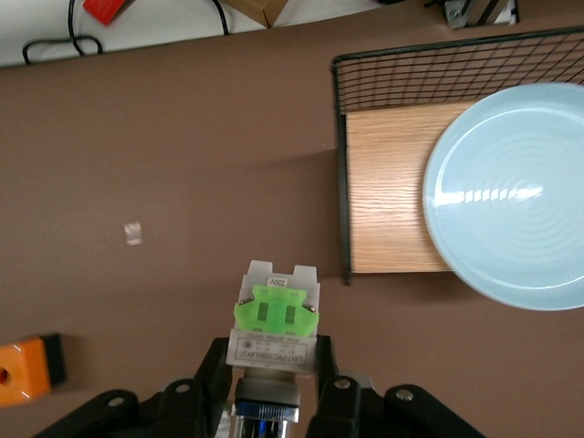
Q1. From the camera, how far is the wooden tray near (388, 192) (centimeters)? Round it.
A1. 32

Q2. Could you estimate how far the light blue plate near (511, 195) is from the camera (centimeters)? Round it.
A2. 30

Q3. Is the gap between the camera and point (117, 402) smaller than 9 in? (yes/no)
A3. Yes

